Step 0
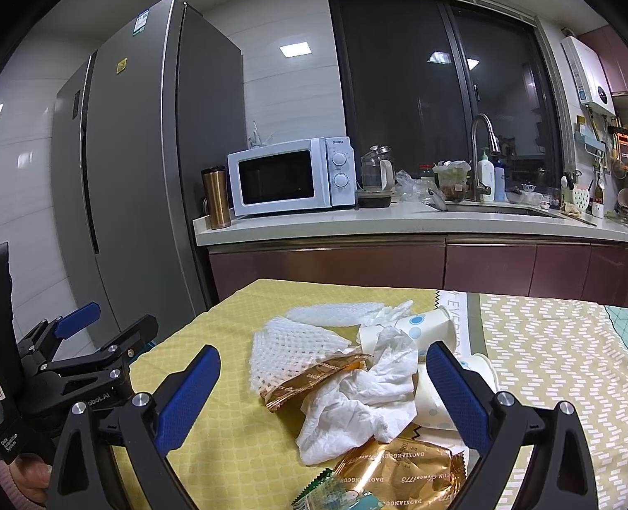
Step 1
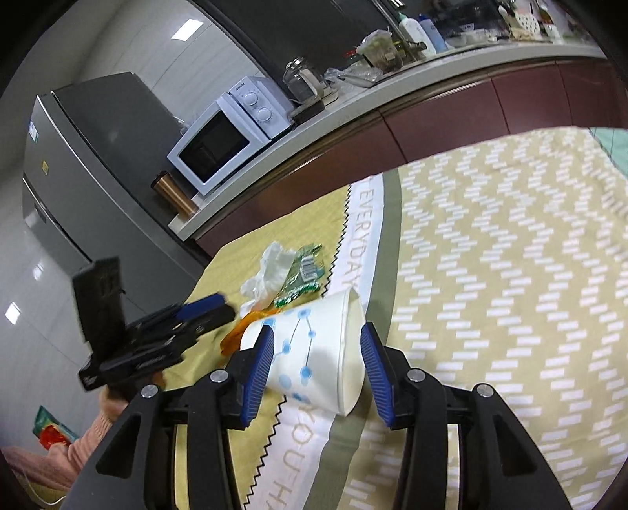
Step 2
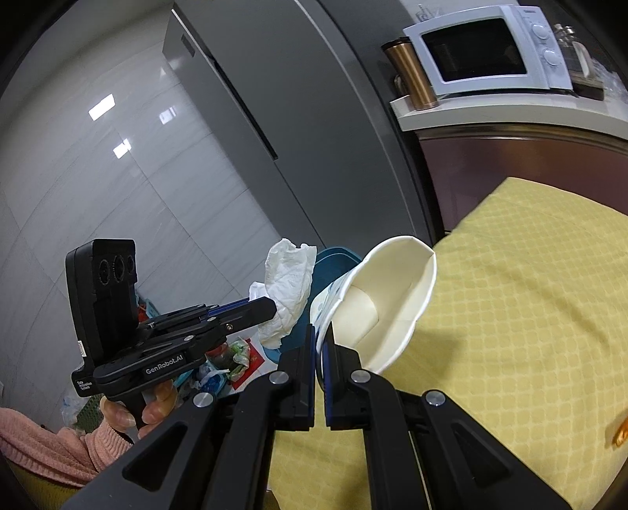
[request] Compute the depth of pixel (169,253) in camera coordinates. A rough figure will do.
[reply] 112 centimetres.
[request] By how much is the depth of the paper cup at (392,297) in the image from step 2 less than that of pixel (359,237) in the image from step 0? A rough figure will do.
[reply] 56 centimetres.
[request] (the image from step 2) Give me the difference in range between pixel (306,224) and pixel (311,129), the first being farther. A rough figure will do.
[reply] 49 centimetres.
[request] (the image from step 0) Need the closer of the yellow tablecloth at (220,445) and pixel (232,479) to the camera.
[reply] Pixel (232,479).
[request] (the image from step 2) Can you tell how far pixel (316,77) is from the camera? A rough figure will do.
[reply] 46 centimetres.
